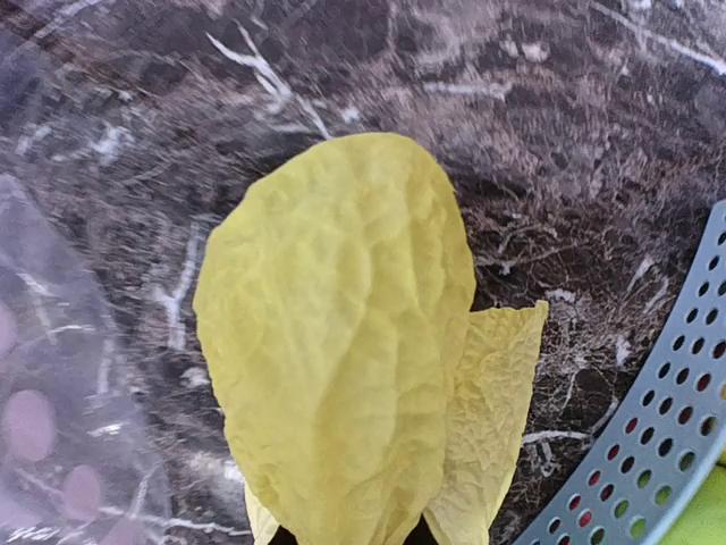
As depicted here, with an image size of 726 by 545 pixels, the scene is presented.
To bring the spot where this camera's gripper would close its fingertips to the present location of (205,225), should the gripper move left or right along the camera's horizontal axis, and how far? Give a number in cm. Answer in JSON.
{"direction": "left", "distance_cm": 7.8}

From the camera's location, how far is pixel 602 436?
0.15 metres

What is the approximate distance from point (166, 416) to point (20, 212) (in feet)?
0.66

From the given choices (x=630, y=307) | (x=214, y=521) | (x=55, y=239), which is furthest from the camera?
(x=55, y=239)

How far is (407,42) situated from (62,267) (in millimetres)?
257

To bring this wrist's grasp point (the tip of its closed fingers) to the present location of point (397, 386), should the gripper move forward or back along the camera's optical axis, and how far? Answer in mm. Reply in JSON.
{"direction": "back", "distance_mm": 39}

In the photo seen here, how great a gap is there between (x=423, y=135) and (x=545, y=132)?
0.06 metres

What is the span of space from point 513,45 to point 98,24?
0.31 metres

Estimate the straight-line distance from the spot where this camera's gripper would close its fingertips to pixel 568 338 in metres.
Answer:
0.13

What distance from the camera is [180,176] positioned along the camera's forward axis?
0.654ft

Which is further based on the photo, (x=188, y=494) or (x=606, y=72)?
(x=188, y=494)

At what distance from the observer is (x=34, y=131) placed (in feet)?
0.74

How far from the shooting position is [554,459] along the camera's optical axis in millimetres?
164

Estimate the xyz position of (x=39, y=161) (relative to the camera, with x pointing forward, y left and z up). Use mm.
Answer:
(222, 241, 86)

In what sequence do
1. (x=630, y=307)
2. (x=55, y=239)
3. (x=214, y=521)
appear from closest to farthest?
(x=630, y=307), (x=214, y=521), (x=55, y=239)

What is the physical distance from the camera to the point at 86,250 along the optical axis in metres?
0.21

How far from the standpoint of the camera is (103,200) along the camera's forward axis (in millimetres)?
208

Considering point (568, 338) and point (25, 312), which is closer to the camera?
point (568, 338)

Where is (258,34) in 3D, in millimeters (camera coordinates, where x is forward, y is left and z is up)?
(197, 56, 142)

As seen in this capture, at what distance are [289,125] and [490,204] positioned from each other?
10.9 centimetres

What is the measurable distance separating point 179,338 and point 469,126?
0.19 metres

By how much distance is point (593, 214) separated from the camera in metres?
0.17

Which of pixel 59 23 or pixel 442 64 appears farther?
pixel 59 23

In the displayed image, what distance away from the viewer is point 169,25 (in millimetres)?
208

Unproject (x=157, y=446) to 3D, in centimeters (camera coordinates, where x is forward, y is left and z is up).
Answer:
(19.7, 11.7, -10.3)

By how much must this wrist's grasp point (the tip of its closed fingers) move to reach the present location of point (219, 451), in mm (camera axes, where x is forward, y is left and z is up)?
(97, 74, -46)

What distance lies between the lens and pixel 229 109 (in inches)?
7.74
